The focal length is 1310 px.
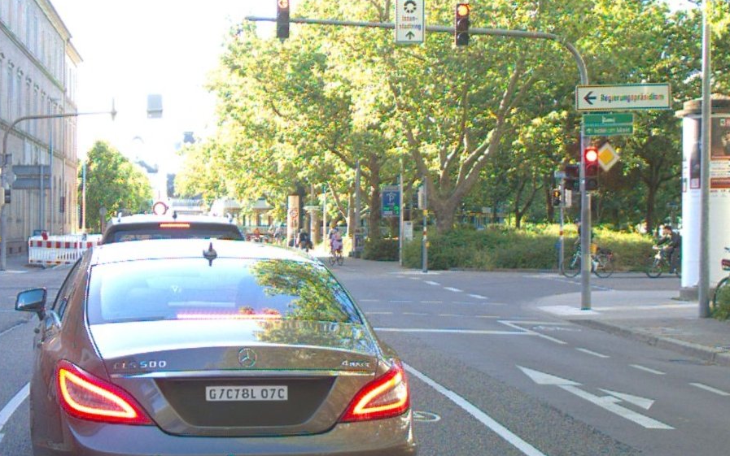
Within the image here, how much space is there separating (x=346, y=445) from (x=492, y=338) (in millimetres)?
14098

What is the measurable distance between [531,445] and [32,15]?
204 ft

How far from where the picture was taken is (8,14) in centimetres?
5938

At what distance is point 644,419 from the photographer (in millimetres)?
11369

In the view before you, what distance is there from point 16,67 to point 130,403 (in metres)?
59.0

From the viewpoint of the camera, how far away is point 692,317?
23.1m

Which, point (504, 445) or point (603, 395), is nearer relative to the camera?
point (504, 445)

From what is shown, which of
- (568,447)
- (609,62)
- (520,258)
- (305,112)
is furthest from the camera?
(305,112)

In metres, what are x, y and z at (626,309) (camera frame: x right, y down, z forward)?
(5.11, 1.53, 26.65)

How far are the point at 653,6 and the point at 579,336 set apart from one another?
2874cm

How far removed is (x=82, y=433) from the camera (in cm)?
550

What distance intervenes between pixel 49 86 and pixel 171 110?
30.0m

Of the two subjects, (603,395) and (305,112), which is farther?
(305,112)

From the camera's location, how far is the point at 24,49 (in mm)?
64418

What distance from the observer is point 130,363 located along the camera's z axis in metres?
5.60

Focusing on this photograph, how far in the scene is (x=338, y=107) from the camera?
66128mm

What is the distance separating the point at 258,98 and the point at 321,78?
569 centimetres

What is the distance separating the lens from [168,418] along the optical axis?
558 centimetres

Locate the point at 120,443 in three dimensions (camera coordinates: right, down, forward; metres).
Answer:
(-1.05, 0.88, 5.56)

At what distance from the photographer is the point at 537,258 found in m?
49.3

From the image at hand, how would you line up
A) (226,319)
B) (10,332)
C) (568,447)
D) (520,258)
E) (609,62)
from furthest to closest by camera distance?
(520,258) → (609,62) → (10,332) → (568,447) → (226,319)

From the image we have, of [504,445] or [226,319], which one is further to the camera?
[504,445]

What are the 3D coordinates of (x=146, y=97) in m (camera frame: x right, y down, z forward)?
(-7.93, -4.55, 47.17)
